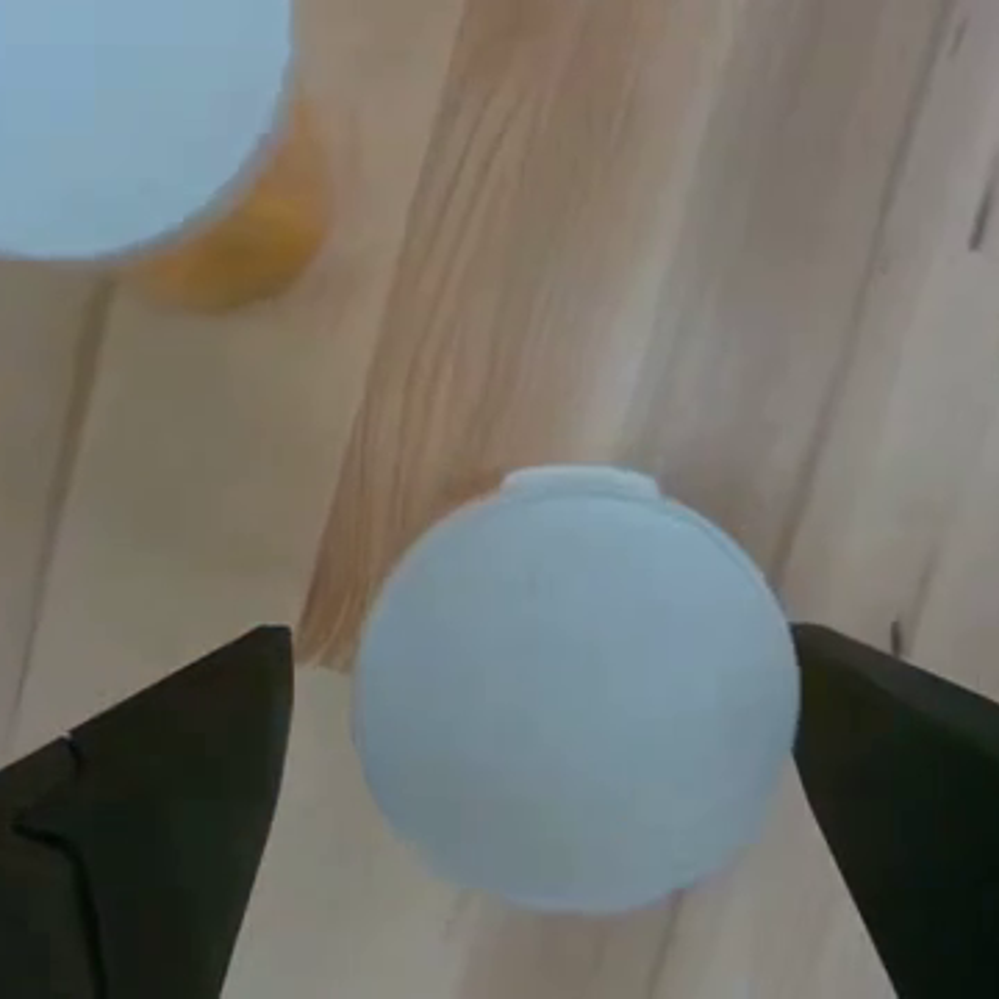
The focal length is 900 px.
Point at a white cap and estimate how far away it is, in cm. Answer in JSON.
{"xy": [581, 684], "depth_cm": 8.8}
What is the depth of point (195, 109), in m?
0.083
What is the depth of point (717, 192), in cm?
15.0
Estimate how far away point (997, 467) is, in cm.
15.6
